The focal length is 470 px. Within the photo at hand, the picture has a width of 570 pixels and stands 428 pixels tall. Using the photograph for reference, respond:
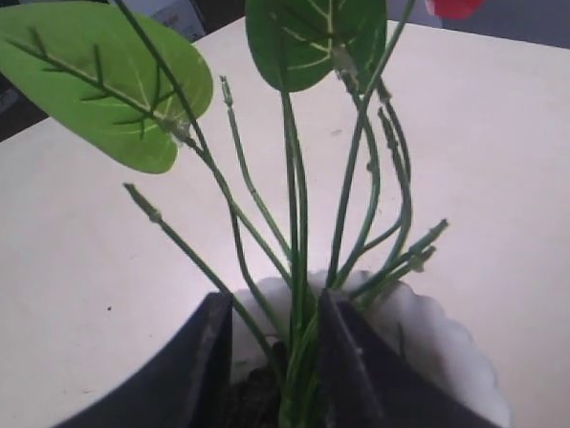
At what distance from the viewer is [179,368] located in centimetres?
8.1

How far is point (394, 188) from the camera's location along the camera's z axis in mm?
348

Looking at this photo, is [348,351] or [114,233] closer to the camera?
[348,351]

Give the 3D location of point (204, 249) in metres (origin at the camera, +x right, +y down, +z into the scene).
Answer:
(-0.061, 0.027, 0.357)

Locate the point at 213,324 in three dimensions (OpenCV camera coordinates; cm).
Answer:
(-1.5, 2.2, 9.7)

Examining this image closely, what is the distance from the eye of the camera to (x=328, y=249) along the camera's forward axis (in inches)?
12.79

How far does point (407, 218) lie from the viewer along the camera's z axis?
32.2 centimetres

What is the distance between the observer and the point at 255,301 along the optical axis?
0.194 metres

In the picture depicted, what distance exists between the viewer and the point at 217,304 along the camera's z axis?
0.348 ft

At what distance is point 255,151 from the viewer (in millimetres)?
437

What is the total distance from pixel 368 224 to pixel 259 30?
7.22 inches

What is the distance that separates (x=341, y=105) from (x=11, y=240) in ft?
1.104

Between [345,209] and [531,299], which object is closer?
[531,299]

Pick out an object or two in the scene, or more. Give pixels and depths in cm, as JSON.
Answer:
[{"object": "white scalloped pot", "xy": [451, 357], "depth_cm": 15.5}]

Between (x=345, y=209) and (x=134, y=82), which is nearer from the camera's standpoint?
(x=134, y=82)

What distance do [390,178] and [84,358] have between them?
0.248 metres

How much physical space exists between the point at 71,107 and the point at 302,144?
23.4 cm

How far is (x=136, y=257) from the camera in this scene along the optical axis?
14.70 inches
